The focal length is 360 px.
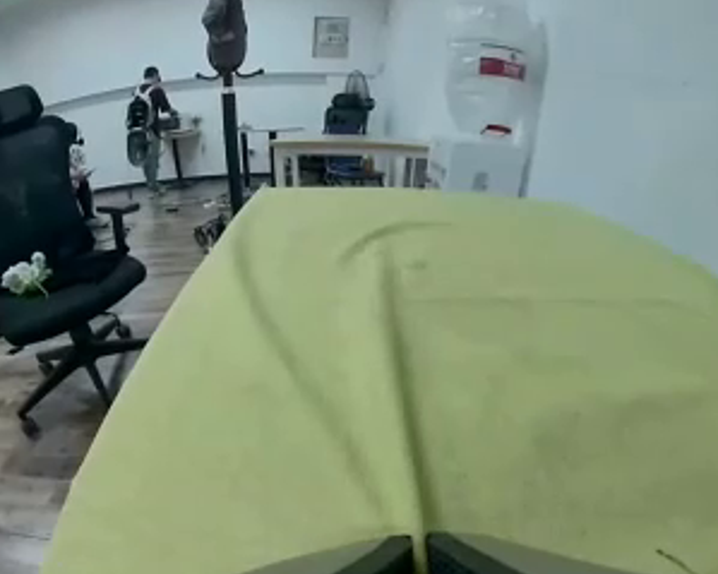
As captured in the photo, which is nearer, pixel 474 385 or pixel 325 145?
pixel 474 385

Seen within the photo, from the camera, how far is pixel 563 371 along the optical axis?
0.583 ft

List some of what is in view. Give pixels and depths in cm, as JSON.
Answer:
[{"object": "tablecloth", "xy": [551, 383], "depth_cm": 16.9}]

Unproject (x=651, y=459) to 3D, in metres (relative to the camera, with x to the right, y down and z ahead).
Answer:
(0.131, 0.073, 0.118)

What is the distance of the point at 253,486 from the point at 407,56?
12.614ft

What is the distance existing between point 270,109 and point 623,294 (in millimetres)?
5282

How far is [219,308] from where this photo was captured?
0.789 ft

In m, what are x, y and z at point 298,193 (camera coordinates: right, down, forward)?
(-0.095, -0.149, 0.583)

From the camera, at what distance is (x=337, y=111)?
365.3 cm

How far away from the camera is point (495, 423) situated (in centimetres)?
14.4

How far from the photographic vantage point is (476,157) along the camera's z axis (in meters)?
1.170

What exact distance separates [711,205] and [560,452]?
712 mm

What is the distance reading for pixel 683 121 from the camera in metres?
0.558

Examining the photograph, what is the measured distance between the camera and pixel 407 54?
321.5 centimetres

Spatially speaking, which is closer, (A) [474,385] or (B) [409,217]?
(A) [474,385]

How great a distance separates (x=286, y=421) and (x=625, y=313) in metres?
0.264

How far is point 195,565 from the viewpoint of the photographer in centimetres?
9.1
